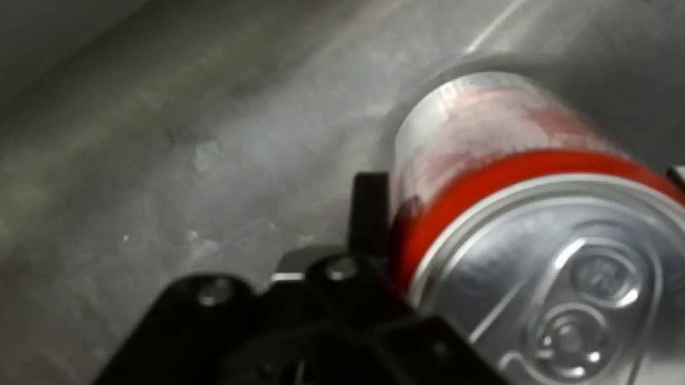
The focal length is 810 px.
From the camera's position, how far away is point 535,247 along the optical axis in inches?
5.31

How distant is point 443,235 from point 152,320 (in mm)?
50

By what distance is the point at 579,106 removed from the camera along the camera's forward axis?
9.10 inches

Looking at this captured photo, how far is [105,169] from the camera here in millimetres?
240

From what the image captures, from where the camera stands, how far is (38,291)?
243mm

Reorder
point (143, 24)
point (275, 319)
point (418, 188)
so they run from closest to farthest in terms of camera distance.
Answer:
point (275, 319)
point (418, 188)
point (143, 24)

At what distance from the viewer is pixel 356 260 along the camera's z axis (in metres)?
0.127

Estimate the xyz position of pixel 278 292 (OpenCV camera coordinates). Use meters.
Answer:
(-0.010, 0.016, 0.129)

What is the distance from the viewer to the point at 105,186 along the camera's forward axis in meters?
0.242

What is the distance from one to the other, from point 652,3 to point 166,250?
0.522 ft

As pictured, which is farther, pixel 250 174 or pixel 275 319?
pixel 250 174

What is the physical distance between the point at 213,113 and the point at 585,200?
132mm

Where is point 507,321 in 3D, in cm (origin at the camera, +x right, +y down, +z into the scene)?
(2.8, 2.2, 13.9)

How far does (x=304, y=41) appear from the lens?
0.229 meters

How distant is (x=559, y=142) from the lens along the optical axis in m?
0.141

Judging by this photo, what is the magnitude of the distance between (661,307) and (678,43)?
0.116 meters

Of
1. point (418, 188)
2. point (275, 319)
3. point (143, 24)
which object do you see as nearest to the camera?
point (275, 319)

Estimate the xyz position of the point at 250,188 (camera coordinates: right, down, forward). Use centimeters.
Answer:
(-2.7, -0.2, 24.2)

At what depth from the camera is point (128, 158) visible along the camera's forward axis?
24.0 cm

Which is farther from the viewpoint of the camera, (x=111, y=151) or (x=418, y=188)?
(x=111, y=151)

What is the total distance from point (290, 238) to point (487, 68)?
7.7 centimetres

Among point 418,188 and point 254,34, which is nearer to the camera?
point 418,188

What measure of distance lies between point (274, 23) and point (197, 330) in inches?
5.29
